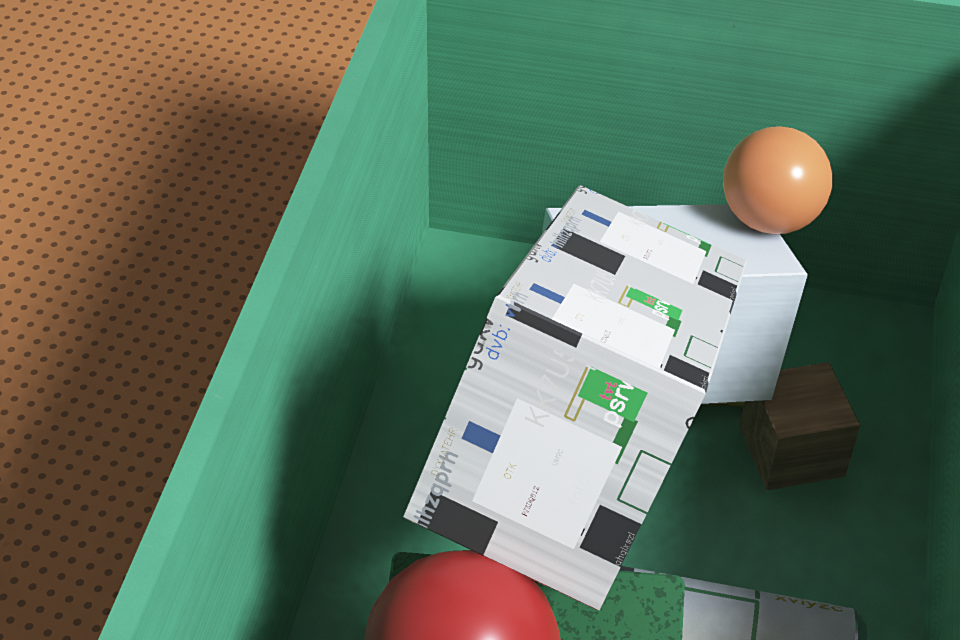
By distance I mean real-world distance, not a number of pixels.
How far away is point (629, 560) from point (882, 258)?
0.197 metres

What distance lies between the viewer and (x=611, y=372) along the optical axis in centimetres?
47.2

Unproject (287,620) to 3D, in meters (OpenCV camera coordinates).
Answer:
(-0.074, 0.116, 0.630)

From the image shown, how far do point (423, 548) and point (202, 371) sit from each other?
0.142 m

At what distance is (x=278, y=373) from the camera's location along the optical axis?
0.554 meters

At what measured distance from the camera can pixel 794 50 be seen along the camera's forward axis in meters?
0.679

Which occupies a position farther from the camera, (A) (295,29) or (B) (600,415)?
(A) (295,29)

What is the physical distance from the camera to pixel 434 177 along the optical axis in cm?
77.3

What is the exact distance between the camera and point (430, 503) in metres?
0.500

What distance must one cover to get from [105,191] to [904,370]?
0.398 metres

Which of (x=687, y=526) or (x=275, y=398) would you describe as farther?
(x=687, y=526)

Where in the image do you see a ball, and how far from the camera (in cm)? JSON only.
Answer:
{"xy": [777, 180], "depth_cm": 63.0}

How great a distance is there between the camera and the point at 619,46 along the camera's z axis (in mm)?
696

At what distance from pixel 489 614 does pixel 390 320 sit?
10.77 inches

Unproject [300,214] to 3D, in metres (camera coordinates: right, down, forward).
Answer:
(-0.062, -0.036, 0.559)

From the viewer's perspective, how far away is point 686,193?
0.747 meters

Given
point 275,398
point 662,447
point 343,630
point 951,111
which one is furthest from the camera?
point 951,111

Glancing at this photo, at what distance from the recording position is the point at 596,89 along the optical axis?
715 mm
